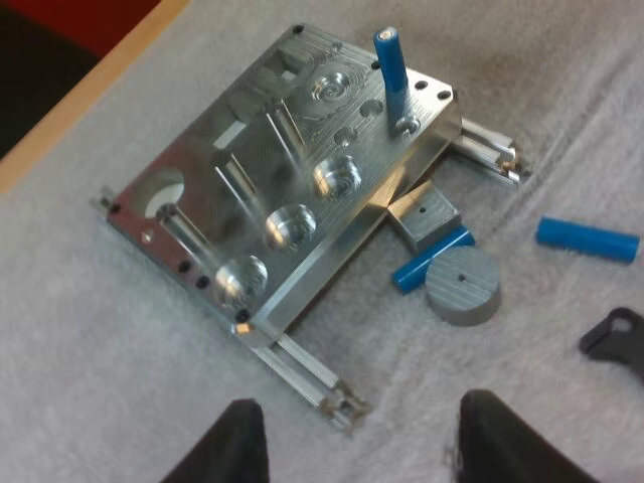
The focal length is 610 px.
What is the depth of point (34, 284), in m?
0.566
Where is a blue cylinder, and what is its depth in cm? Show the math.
Location: (616, 246)
Edges: (584, 253), (590, 226)
Span in the image = sqrt((590 - 584)^2 + (253 - 226)^2) = 28 px
Actual span: about 1.9 cm
Depth = focal length * actual span / span in the image = 610 * 1.9 / 28 = 41.4 cm
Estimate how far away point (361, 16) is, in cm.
62.1
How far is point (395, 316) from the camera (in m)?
0.449
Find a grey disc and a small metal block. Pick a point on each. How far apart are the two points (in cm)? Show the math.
Grey disc: pixel (461, 281), depth: about 41.8 cm
Small metal block: pixel (424, 216), depth: about 45.0 cm
Difference across the image: about 5.0 cm
Depth difference = 45.0 - 41.8 = 3.2 cm
Distance = sqrt(difference across the image^2 + depth difference^2) = sqrt(5.0^2 + 3.2^2) = 5.9 cm
